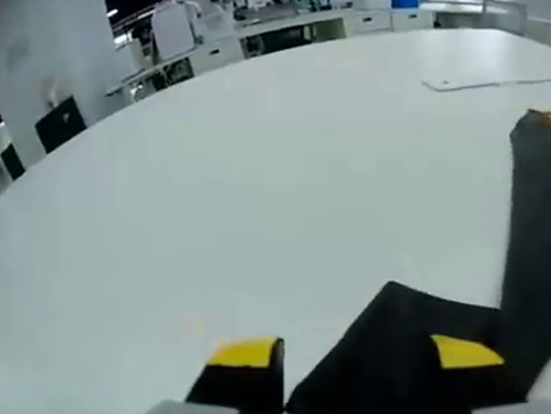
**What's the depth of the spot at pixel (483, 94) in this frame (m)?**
0.339

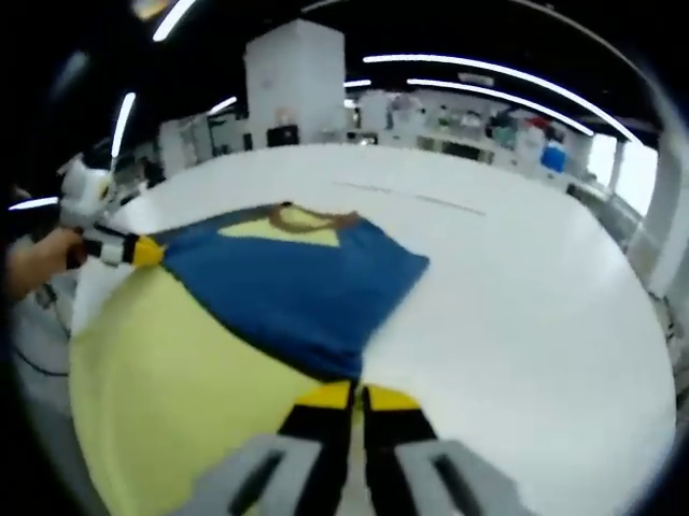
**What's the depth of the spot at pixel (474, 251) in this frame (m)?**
0.232

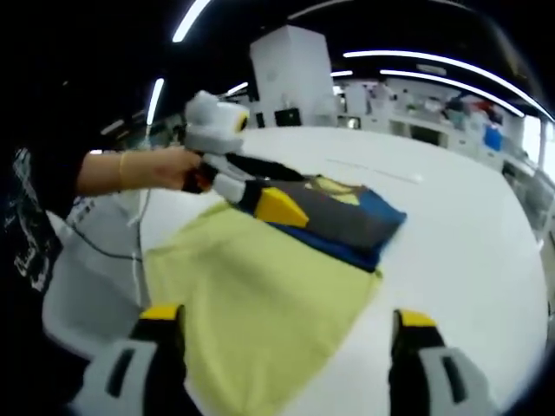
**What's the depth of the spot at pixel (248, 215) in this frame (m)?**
0.353

